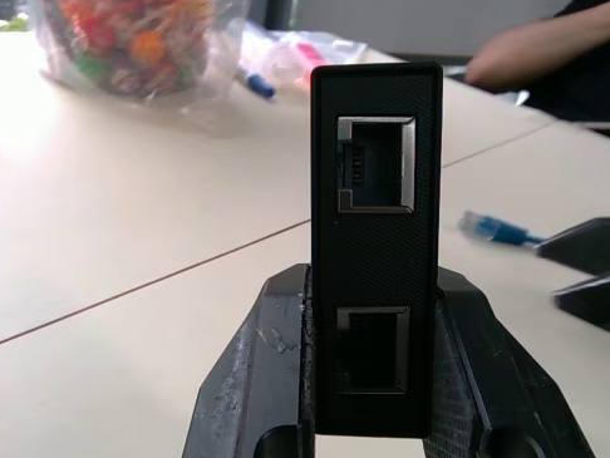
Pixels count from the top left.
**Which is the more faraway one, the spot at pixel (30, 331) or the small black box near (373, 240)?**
The spot at pixel (30, 331), it's more distant.

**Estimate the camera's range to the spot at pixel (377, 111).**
About 7.6 cm from the camera.

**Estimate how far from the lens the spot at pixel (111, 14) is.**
Estimated at 34.5 cm.

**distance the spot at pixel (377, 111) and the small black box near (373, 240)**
2.0 cm

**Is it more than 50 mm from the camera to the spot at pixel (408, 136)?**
Yes.

